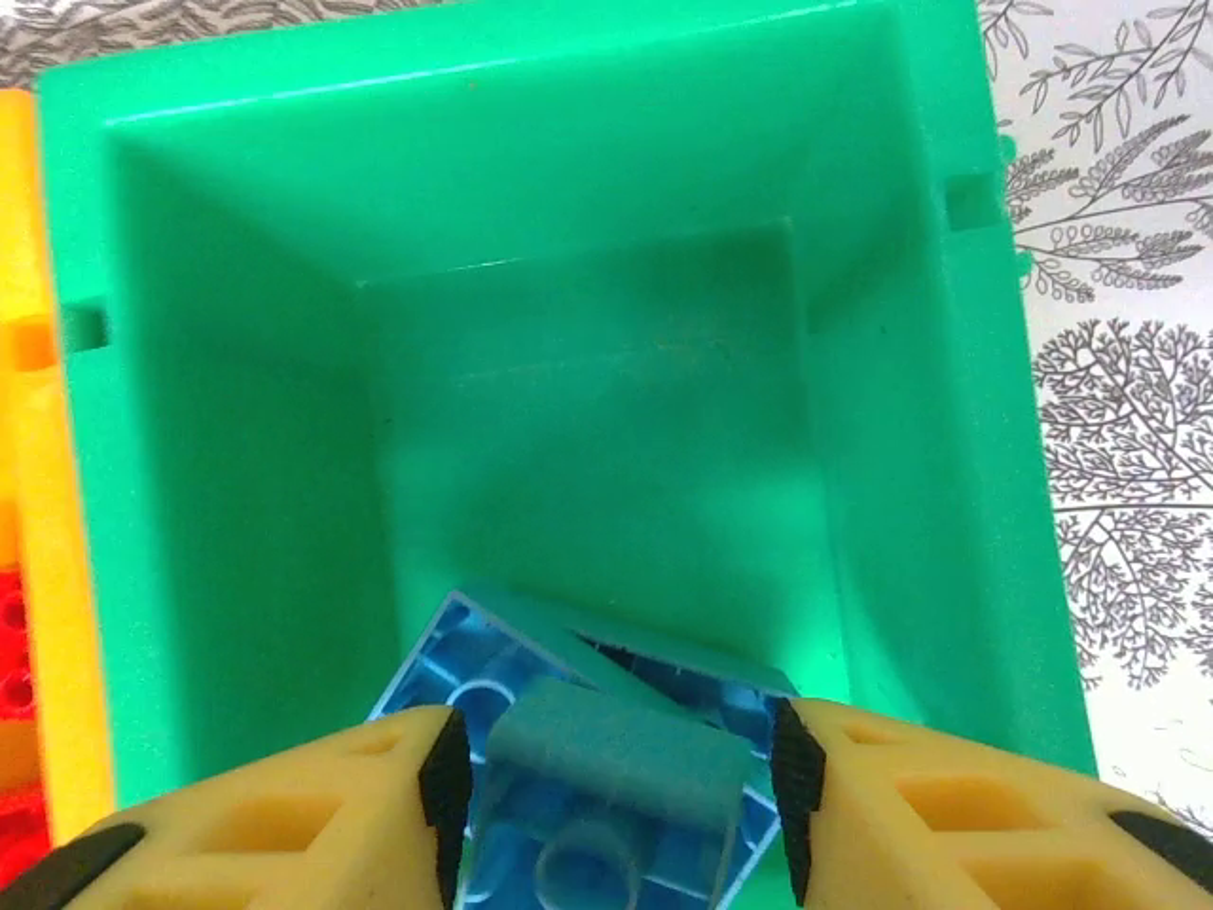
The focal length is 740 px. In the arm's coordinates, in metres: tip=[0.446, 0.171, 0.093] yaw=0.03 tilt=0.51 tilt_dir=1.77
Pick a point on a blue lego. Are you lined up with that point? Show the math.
Blue lego: pixel (596, 816)
Spot straight below the gripper: (625, 721)
Error right in the image ≈ -0.004 m
Error up in the image ≈ -0.010 m
Image right, in the arm's axes = (cos(yaw), sin(yaw)) = (cos(0.03), sin(0.03)) = (1.000, 0.030)
Image up, in the arm's axes = (-sin(yaw), cos(yaw)) = (-0.030, 1.000)
Move = error right × image right + error up × image up = -0.004 × (1.000, 0.030) + (-0.010) × (-0.030, 1.000) = (-0.004, -0.010) m
Target = tip + move = (0.446, 0.171) + (-0.004, -0.010) = (0.442, 0.161) m
Length of the move = √((-0.004)² + (-0.010)²) = 0.011 m
Lined up (within 0.02 m)? 0.011 < 0.02, so yes
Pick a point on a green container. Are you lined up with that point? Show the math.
Green container: pixel (609, 308)
Spot straight below the gripper: (625, 721)
Error right in the image ≈ -0.008 m
Error up in the image ≈ 0.073 m
Image right, in the arm's axes = (cos(yaw), sin(yaw)) = (cos(0.03), sin(0.03)) = (1.000, 0.030)
Image up, in the arm's axes = (-sin(yaw), cos(yaw)) = (-0.030, 1.000)
Move = error right × image right + error up × image up = -0.008 × (1.000, 0.030) + 0.073 × (-0.030, 1.000) = (-0.010, 0.073) m
Target = tip + move = (0.446, 0.171) + (-0.010, 0.073) = (0.436, 0.244) m
Length of the move = √((-0.010)² + 0.073²) = 0.074 m
Lined up (within 0.02 m)? 0.074 ≥ 0.02, so no
